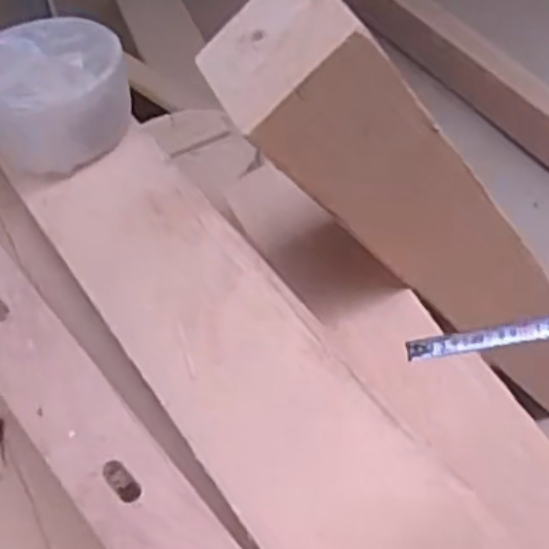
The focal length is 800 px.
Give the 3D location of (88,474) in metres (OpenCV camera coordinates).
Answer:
(-0.139, 0.152, 0.607)

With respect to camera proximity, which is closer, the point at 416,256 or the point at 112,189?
the point at 112,189

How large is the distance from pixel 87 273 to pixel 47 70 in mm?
259

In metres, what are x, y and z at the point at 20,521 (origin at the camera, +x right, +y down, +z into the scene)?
(-0.238, 0.234, 0.761)

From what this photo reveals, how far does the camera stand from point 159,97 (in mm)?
1530

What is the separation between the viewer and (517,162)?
6.217 feet

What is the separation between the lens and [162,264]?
2.625ft

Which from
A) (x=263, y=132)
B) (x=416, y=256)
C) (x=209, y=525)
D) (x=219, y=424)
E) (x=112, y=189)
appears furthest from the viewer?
(x=416, y=256)

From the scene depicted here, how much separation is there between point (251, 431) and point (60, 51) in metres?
0.519

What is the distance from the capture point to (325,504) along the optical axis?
23.27 inches

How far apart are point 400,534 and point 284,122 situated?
1.336 feet

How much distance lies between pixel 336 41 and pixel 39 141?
0.370 metres

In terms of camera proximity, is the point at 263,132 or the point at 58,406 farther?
the point at 263,132

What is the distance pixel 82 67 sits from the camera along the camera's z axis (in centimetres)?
92.2

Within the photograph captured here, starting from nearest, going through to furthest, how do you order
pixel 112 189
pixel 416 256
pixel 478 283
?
pixel 112 189, pixel 416 256, pixel 478 283

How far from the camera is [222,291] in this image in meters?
0.756

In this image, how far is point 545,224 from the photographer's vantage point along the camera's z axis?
1802mm

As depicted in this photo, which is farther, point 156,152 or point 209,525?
point 156,152

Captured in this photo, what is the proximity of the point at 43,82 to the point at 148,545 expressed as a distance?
1.799ft

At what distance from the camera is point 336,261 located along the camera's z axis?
3.618ft

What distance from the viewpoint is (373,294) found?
1.049 meters

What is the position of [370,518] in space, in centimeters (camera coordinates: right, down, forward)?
(7.2, 18.2, 57.5)

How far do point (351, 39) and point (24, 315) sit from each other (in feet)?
1.248
